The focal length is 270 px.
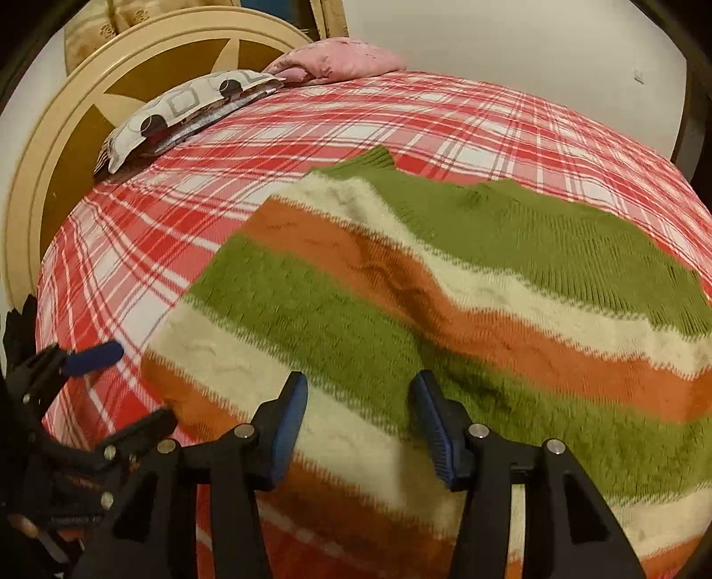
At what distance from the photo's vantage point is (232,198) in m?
0.255

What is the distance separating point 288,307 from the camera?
137 millimetres

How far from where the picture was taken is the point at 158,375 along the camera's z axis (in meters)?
0.122

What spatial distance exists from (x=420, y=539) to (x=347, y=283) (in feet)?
0.420

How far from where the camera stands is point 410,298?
129 mm

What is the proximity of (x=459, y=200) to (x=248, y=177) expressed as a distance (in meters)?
0.236

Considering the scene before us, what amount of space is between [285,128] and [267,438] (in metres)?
0.468

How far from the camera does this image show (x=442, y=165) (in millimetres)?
259

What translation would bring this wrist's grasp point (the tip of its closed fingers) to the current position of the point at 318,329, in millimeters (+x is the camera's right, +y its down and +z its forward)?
(-20, -26, 2)

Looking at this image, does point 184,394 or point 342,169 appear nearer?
point 184,394

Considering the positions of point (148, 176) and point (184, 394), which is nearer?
point (184, 394)

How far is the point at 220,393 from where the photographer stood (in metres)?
0.122

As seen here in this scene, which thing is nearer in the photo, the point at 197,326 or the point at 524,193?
the point at 197,326

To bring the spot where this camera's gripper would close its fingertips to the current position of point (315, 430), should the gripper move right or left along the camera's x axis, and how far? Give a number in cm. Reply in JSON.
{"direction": "left", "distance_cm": 2.0}

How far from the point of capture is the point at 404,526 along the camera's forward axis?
85 mm

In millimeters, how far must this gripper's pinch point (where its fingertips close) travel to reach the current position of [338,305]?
40

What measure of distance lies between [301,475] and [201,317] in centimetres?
9.9

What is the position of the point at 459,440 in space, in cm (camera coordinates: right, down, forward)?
(3.1, 4.1, 7.3)

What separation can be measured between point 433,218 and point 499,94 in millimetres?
773

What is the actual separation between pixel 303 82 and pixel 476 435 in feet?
3.563

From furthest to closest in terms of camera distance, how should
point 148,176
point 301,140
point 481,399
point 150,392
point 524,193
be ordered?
1. point 148,176
2. point 301,140
3. point 524,193
4. point 150,392
5. point 481,399

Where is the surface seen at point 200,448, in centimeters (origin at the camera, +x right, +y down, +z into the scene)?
(-5.0, 4.5, 6.9)

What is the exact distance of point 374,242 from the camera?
14.5cm

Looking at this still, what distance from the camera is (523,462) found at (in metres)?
0.062

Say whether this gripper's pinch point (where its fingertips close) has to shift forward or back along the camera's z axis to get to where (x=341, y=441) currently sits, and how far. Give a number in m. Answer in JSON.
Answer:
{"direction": "back", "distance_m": 0.020}

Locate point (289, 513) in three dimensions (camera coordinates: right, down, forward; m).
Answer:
(-0.030, 0.090, 0.092)

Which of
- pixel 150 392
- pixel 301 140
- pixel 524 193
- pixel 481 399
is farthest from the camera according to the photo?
pixel 301 140
